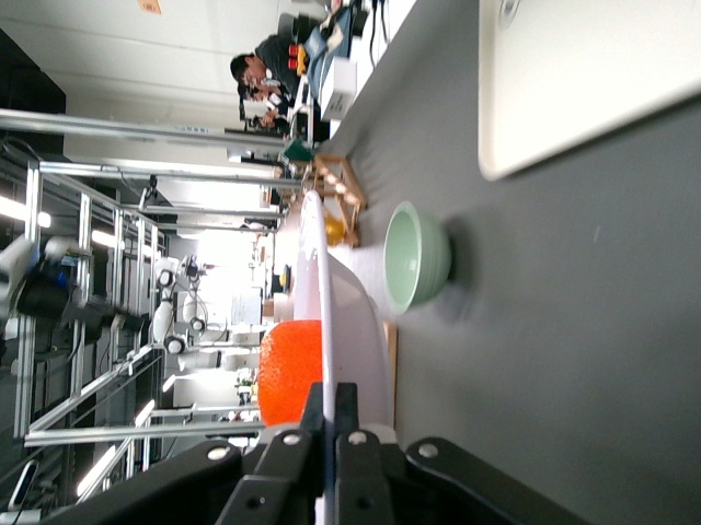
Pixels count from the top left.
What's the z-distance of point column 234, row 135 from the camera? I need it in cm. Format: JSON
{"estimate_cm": 138.6}
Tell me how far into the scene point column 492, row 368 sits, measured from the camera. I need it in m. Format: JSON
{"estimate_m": 0.423}
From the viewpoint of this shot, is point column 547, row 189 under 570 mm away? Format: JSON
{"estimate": true}
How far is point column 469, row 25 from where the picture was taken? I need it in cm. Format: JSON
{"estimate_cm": 50.0}
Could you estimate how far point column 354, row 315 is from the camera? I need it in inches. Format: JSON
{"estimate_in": 7.2}
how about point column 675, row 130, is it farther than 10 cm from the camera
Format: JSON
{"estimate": true}
